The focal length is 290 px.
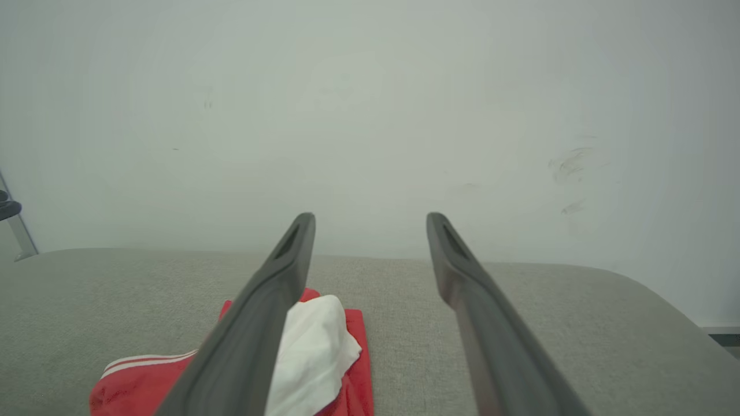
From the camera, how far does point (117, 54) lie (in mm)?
582

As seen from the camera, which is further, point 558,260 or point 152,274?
point 558,260

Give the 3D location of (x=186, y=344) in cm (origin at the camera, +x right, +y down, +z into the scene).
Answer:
(-19.0, 14.5, 28.7)

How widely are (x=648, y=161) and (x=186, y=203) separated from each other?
100.6cm

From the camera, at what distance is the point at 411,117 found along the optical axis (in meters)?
0.552

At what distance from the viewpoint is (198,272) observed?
429mm

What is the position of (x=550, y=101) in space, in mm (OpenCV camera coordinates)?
(334, -191, 510)

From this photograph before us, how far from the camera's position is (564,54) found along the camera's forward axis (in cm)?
48.1

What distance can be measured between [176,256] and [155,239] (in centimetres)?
32.9

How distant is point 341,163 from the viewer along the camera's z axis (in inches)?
23.66

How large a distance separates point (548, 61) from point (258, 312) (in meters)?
0.612

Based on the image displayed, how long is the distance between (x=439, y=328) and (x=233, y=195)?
55.6 cm

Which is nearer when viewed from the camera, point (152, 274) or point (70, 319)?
point (70, 319)

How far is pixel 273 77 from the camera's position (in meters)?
0.560

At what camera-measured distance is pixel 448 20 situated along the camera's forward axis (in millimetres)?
489

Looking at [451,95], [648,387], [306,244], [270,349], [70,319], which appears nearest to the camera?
[270,349]

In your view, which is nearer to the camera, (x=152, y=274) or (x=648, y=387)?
(x=648, y=387)

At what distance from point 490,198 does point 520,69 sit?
0.248 m

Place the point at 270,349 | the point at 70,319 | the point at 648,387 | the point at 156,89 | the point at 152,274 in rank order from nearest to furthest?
the point at 270,349
the point at 648,387
the point at 70,319
the point at 152,274
the point at 156,89

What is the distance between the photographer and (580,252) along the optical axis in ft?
1.982

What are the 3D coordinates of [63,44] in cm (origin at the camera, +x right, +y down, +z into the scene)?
(-68.9, -36.2, 58.9)

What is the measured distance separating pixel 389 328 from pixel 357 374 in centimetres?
7.1

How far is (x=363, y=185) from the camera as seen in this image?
61.2cm
